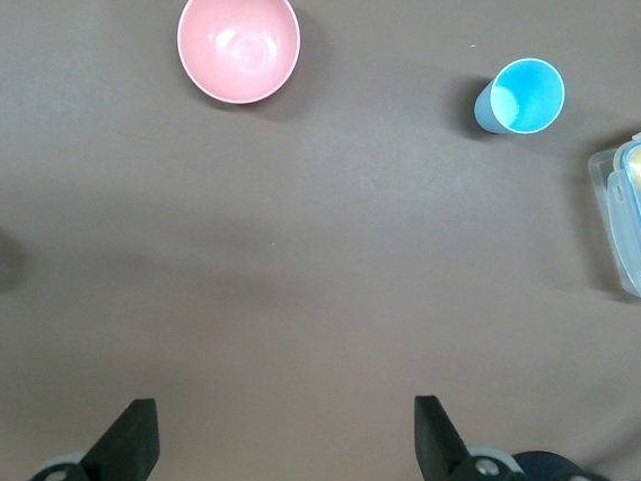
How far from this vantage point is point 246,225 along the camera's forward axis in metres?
0.55

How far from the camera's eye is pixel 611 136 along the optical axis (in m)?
0.53

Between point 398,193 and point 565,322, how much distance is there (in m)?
0.28

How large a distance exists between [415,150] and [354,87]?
10.6cm

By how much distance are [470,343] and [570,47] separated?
0.38m

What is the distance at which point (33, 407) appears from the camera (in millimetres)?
587

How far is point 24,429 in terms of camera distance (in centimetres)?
59.1

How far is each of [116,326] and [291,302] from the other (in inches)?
9.22

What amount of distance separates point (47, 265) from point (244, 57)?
0.37 m

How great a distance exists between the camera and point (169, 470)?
23.49 inches

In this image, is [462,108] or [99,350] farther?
[99,350]

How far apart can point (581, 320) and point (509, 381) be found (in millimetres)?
121

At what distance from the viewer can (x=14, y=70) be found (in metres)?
0.53

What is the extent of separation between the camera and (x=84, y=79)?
1.731 ft

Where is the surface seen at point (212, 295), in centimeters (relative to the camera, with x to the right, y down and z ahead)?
(-13.9, 7.1, 56.2)

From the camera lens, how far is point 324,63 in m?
0.52

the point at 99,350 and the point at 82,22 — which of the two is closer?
the point at 82,22

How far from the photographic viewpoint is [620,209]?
0.49 metres

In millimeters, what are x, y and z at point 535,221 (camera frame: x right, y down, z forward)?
(268, -23, 545)

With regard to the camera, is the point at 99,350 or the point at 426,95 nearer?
the point at 426,95

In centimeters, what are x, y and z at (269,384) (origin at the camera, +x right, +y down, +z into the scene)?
(-6.8, 19.1, 57.8)
